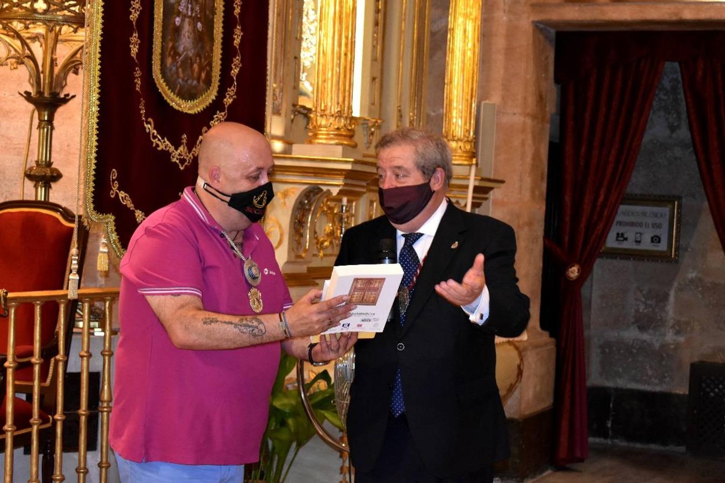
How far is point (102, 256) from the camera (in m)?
3.732
